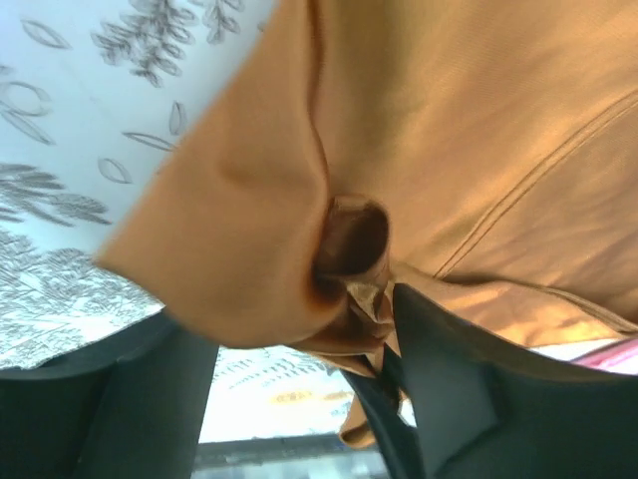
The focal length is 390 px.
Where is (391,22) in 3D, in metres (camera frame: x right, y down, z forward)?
(0.016, -0.045, 0.079)

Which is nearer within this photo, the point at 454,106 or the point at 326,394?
the point at 454,106

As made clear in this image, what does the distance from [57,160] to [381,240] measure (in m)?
0.086

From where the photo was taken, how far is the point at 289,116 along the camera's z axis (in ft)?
0.286

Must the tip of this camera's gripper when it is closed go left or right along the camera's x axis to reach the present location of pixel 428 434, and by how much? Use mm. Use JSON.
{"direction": "right", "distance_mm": 32}

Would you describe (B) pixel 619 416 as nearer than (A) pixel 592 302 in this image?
Yes

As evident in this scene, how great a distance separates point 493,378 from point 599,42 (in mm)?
84

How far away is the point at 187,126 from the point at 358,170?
0.150 ft

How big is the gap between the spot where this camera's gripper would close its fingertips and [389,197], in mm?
50

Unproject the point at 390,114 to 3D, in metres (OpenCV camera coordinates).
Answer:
(0.019, -0.031, 0.095)

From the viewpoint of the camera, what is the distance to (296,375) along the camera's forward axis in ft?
0.817

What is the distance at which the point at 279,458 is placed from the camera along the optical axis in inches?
18.97

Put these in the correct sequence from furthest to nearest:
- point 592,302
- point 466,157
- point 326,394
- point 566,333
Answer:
point 326,394
point 566,333
point 592,302
point 466,157

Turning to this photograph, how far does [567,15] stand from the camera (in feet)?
0.279

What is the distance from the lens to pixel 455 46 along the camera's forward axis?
0.085m

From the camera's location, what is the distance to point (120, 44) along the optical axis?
76 millimetres

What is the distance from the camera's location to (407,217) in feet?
0.429

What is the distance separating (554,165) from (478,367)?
0.086 m

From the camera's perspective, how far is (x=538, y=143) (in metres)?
0.117

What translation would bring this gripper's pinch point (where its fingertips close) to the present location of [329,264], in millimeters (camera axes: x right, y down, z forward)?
(6, -12, -40)

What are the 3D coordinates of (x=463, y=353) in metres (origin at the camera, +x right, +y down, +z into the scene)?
(0.031, 0.023, 0.080)

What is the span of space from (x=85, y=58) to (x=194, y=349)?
0.251 ft

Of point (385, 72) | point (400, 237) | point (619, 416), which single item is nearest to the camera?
point (619, 416)

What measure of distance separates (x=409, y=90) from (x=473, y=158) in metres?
0.038

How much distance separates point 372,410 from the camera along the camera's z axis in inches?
6.46

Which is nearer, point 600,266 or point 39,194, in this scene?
point 39,194

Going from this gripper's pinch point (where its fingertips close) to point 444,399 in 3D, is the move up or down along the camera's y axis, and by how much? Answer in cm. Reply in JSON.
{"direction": "down", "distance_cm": 1.8}
